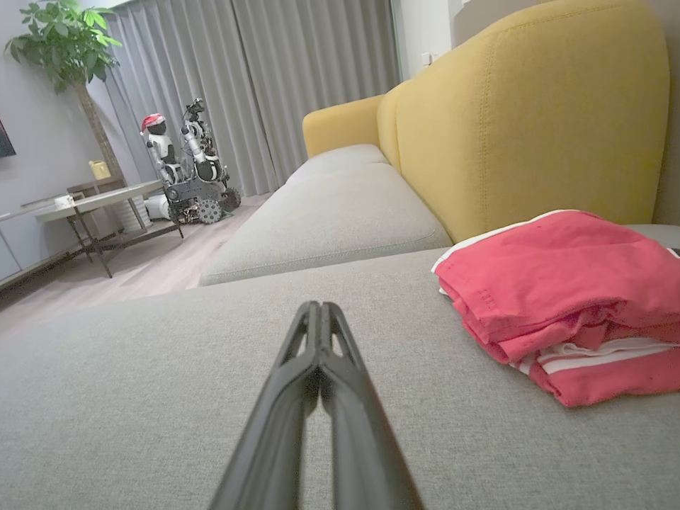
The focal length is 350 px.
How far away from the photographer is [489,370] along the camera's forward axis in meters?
0.27

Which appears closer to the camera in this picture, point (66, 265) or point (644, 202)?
point (644, 202)

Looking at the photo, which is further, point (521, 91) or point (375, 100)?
point (375, 100)

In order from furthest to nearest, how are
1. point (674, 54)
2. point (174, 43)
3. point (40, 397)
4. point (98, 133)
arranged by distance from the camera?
1. point (174, 43)
2. point (98, 133)
3. point (674, 54)
4. point (40, 397)

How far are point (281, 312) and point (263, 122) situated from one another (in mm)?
3697

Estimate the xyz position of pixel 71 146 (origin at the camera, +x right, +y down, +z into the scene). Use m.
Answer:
(-2.384, -0.973, 2.979)

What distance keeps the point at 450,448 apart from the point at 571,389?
0.286ft

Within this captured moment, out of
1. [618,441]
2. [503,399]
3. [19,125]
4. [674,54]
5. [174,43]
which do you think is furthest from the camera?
[174,43]

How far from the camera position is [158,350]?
1.230 ft

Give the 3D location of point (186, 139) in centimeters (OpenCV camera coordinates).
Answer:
(-125.2, -93.9, 284.3)

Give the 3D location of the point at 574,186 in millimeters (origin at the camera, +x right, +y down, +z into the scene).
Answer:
(379, -110, 596)

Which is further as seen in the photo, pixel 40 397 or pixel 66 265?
pixel 66 265

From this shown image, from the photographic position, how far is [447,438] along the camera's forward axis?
22.1 centimetres

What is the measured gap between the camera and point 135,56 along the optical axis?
11.611ft

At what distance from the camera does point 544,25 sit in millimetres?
545

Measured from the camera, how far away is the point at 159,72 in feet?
11.77

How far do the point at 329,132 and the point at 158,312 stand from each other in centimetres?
265.2

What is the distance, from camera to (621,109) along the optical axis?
0.55 m

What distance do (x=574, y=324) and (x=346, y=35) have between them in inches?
150.68

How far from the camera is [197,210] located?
2.99 meters

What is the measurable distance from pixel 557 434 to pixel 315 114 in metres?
3.04

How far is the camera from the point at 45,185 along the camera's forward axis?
263.4cm

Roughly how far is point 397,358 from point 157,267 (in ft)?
6.90
